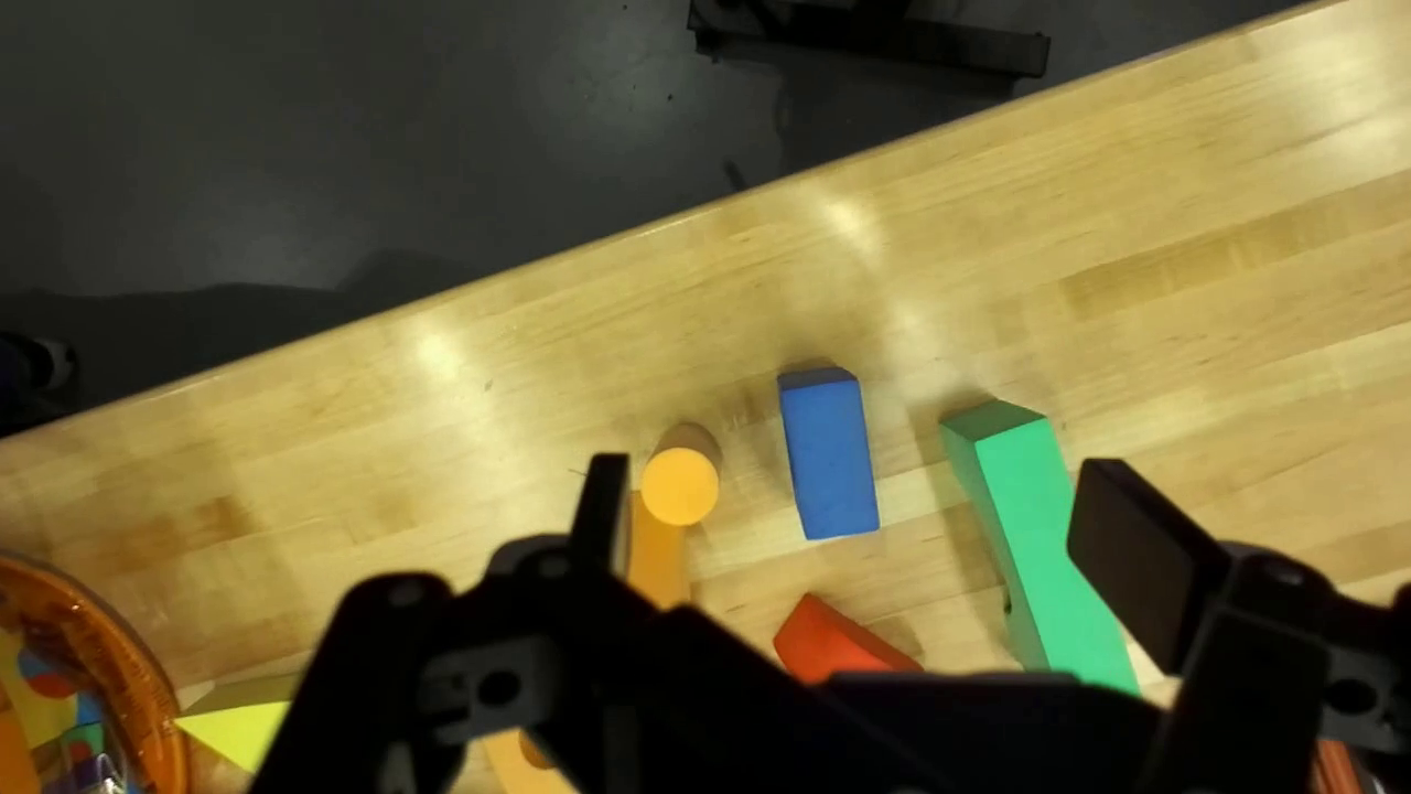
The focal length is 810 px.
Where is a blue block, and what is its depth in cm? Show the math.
Position in the image: (820, 393)
Opposite edges: (789, 458), (867, 447)
Size in the image = √((867 − 789)² + (458 − 447)²) = 79 px
Physical size ≈ 3.7 cm
Distance from the camera = focal length × physical size / size in the image = 810 × 3.7 / 79 = 37.9 cm
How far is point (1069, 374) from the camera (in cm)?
44.7
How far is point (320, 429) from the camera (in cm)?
47.3
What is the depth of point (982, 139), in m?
0.439
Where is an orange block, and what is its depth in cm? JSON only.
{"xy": [825, 646], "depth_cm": 43.6}
